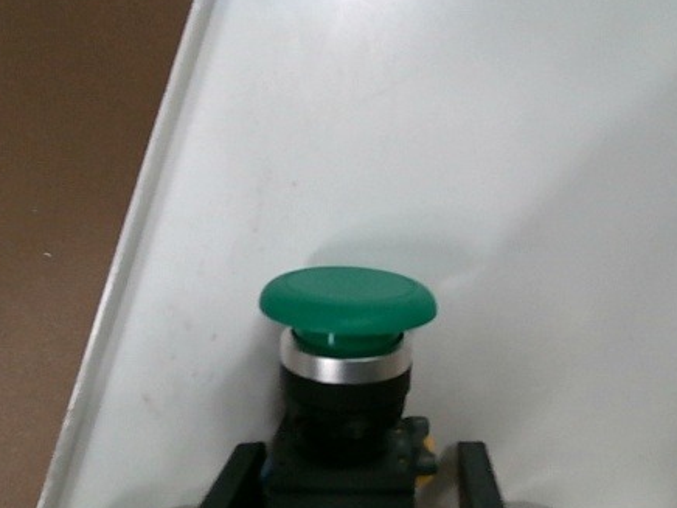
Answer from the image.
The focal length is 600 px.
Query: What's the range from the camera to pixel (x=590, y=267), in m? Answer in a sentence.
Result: The photo places pixel (x=590, y=267) at a depth of 0.146 meters.
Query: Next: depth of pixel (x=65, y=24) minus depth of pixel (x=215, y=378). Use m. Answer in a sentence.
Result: Relative to the camera, pixel (x=65, y=24) is deeper than pixel (x=215, y=378) by 0.071 meters.
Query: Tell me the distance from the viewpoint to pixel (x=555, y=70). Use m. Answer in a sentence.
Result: The photo places pixel (x=555, y=70) at a depth of 0.138 meters.
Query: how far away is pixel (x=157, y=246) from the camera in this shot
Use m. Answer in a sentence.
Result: In this image, the depth of pixel (x=157, y=246) is roughly 0.148 meters.
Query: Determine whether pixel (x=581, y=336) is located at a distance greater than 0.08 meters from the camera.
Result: yes
